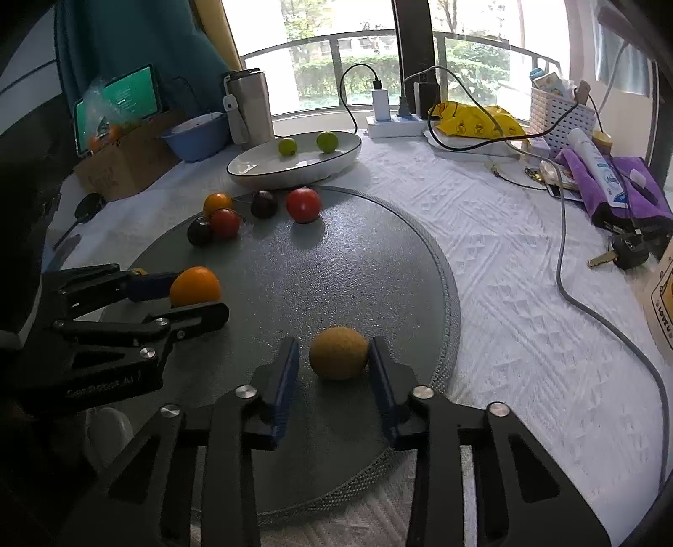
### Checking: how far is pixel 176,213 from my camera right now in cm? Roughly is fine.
Pixel 176,213 sits about 30 centimeters away.

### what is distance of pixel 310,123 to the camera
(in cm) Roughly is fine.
Looks like 171 centimeters.

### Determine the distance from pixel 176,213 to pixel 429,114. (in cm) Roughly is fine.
Straight line: 41 centimeters.

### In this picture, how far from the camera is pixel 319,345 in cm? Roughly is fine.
Depth: 11 centimeters.

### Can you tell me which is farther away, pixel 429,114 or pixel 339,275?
Pixel 429,114 sits farther back.

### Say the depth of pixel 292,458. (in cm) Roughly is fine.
It's about 10 centimeters away.

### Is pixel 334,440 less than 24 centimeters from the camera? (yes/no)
yes

